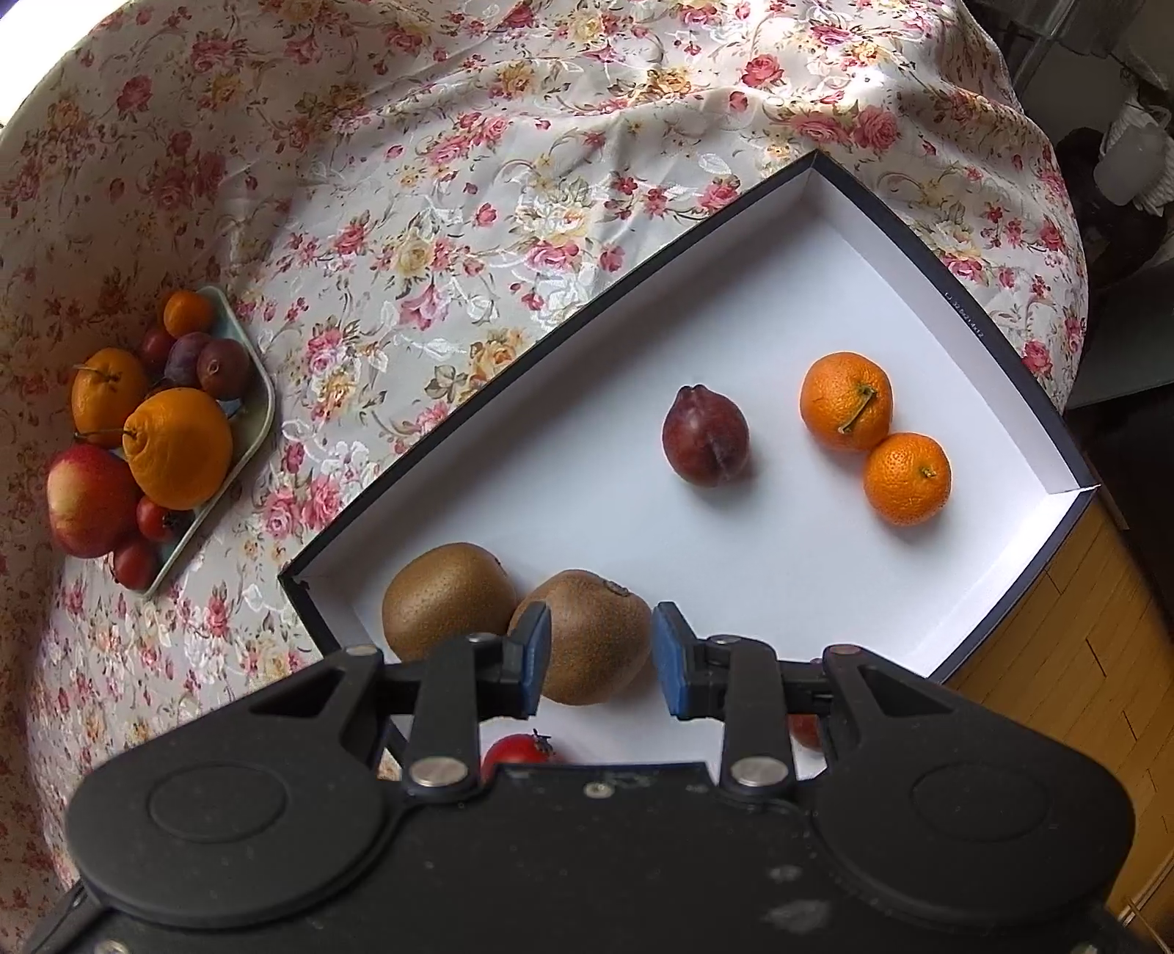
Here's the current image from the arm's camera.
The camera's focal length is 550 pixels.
Does the plum stretch wider than 19 millimetres? True or false? True
